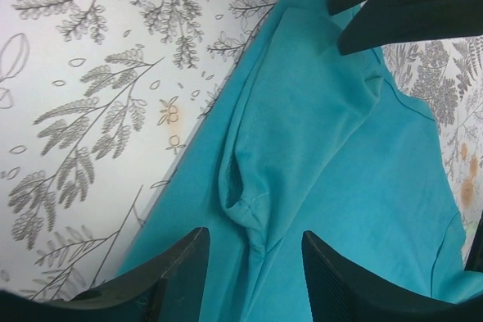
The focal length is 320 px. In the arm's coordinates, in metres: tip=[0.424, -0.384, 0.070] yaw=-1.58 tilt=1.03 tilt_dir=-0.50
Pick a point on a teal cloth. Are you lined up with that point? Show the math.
Teal cloth: pixel (309, 142)
Where the gripper would land if it went straight down: (203, 226)
Offset right in the image ≈ 0.072 m
Offset up in the image ≈ 0.053 m
Image right, in the arm's axes = (cos(yaw), sin(yaw)) = (cos(-1.58), sin(-1.58)) = (-0.009, -1.000)
Image up, in the arm's axes = (-sin(yaw), cos(yaw)) = (1.000, -0.009)
Move = offset right × image right + offset up × image up = 0.072 × (-0.009, -1.000) + 0.053 × (1.000, -0.009) = (0.052, -0.072) m
Goal = tip + move = (0.424, -0.384) + (0.052, -0.072) = (0.476, -0.456) m
Distance to move = √(0.052² + (-0.072)²) = 0.089 m
Lined up (within 0.02 m)? 0.089 ≥ 0.02, so no
